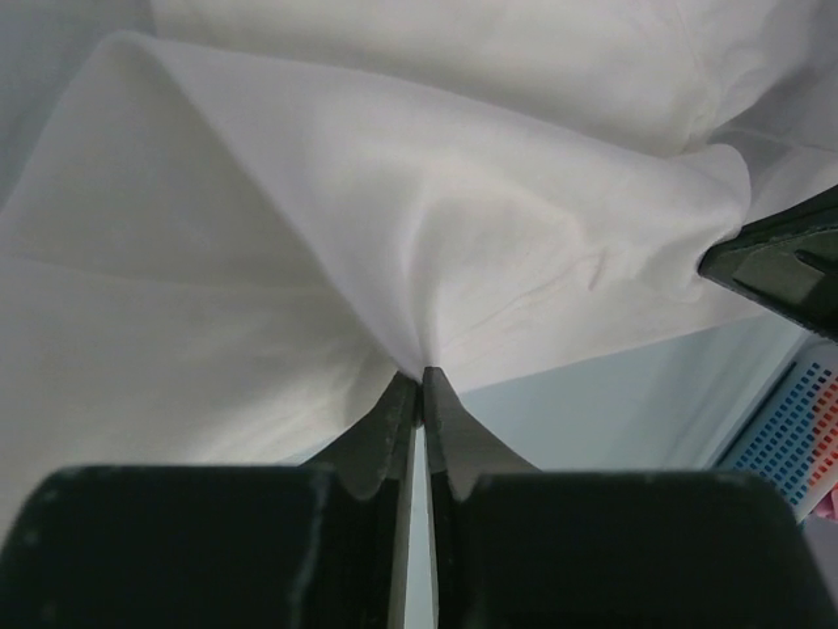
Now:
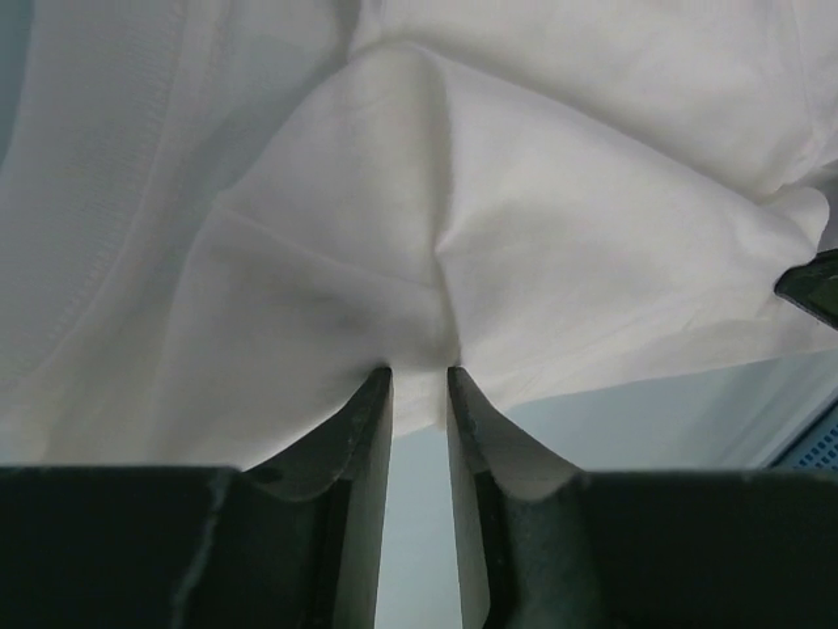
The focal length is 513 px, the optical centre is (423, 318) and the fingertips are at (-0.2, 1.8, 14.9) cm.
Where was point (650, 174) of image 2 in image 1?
[532, 140]
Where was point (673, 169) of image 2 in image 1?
[558, 133]
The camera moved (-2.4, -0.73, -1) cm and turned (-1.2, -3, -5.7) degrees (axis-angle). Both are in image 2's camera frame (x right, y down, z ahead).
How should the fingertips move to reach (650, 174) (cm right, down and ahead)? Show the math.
Same point in image 1: (532, 140)
Lens distortion: small
With the camera's turn undone = (532, 140) rotated by (1.2, 3, 5.7) degrees = (579, 139)
Shift in x = 579 - 650 = -71 px
Pixels from centre = 579 - 423 = 156 px
Depth = (focal length * move right - pixels from centre * move ahead) / shift = (513 * (-2.4) - 156 * (-1)) / (-71) = (-1231.2 - (-156)) / (-71) = -1075.2 / (-71) = 15.1 cm
Right of the camera = (x - centre x) * depth / focal length = (650 - 423) * 15.1 / 513 = 6.7 cm
Down from the camera = (y - centre y) * depth / focal length = (174 - 318) * 15.1 / 513 = -4.2 cm
Offset = (right, down, depth) - fingertips = (6.7, -4.2, 15.1) - (-0.2, 1.8, 14.9) = (6.9, -6.0, 0.2) cm
Between the fingers? no
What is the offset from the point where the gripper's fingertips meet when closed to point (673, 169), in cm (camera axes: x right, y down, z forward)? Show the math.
Same point in image 1: (558, 133)
Lens distortion: small
With the camera's turn undone = (558, 133) rotated by (1.2, 3, 5.7) degrees = (607, 134)
Shift in x = 607 - 673 = -66 px
Pixels from centre = 607 - 423 = 184 px
Depth = (focal length * move right - pixels from centre * move ahead) / shift = (513 * (-2.4) - 184 * (-1)) / (-66) = (-1231.2 - (-184)) / (-66) = -1047.2 / (-66) = 15.9 cm
Right of the camera = (x - centre x) * depth / focal length = (673 - 423) * 15.9 / 513 = 7.7 cm
Down from the camera = (y - centre y) * depth / focal length = (169 - 318) * 15.9 / 513 = -4.6 cm
Offset = (right, down, depth) - fingertips = (7.7, -4.6, 15.9) - (-0.2, 1.8, 14.9) = (7.9, -6.4, 1.0) cm
Between the fingers? no
